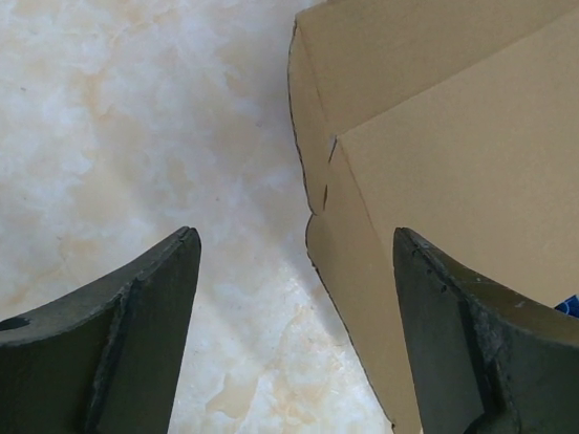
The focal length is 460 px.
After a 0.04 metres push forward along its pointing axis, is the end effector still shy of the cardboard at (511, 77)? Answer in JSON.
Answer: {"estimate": true}
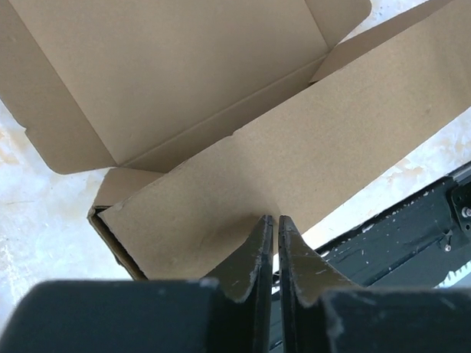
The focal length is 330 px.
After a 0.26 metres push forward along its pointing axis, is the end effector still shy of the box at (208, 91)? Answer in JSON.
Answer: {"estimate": false}
